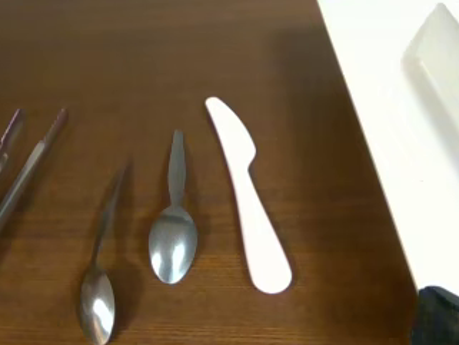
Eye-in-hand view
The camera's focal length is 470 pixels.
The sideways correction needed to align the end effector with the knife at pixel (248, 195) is 34 mm right.
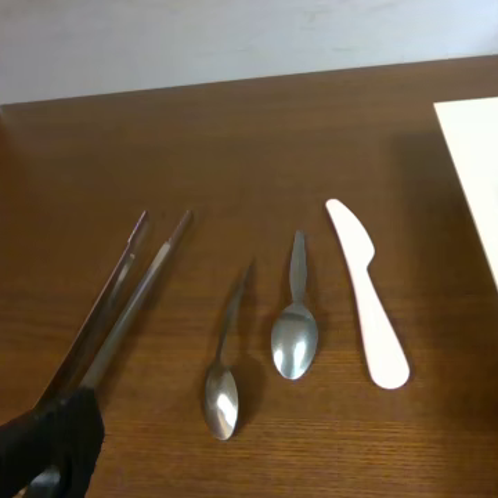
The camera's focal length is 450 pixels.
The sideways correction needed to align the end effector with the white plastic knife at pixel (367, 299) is 33 mm right.
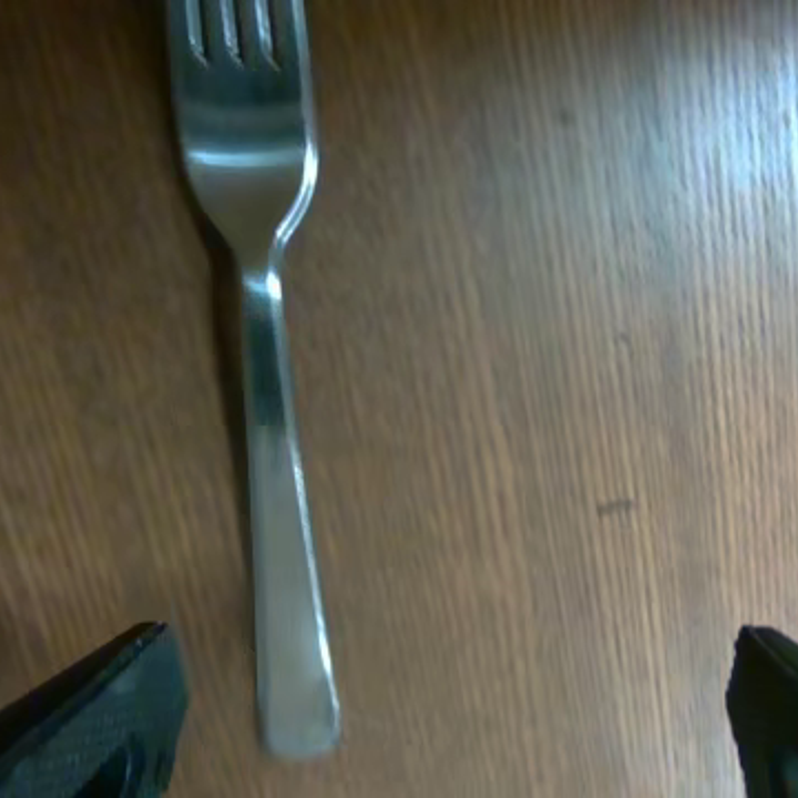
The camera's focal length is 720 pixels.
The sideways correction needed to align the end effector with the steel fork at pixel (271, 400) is 39 mm left.
